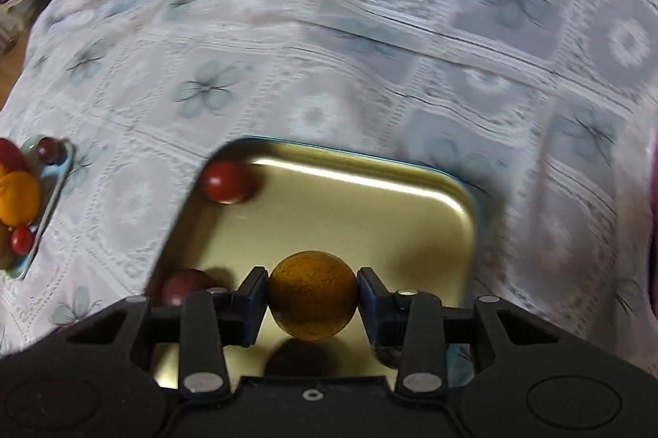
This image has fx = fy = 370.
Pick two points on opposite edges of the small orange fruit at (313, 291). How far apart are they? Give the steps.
True size ≈ 3.3 cm
Edges: (313, 250), (313, 341)
Size in pixels = 341 - 250 = 91 px
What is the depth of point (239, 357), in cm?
23.9
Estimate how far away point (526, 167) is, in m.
0.254
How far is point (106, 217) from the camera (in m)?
0.329
